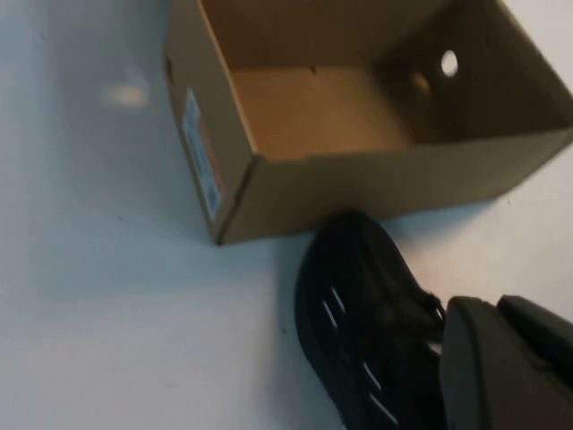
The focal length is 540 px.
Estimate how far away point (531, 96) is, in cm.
51.2
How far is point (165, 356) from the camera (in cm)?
39.0
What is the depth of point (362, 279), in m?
0.404
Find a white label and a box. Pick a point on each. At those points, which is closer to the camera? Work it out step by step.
White label: pixel (201, 154), depth ≈ 43.9 cm
Box: pixel (387, 107), depth ≈ 59.3 cm
Compare the depths: 43.9 < 59.3
Answer: white label
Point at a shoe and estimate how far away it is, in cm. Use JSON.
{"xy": [371, 327], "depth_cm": 37.5}
